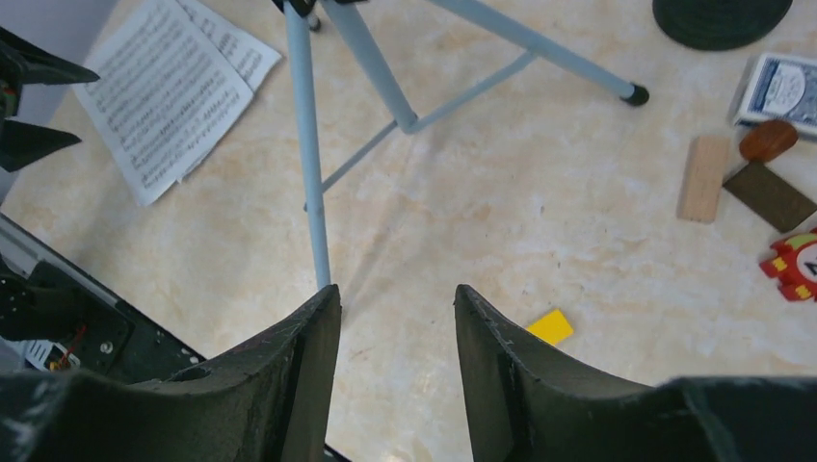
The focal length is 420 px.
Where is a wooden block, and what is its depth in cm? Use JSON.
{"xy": [710, 146], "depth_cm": 36.5}
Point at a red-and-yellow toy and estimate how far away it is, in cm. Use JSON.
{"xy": [792, 267], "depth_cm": 32.5}
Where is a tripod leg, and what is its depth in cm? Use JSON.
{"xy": [296, 23], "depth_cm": 23.4}
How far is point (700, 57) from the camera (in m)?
0.395
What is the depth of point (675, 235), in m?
0.369
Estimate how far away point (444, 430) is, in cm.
38.7
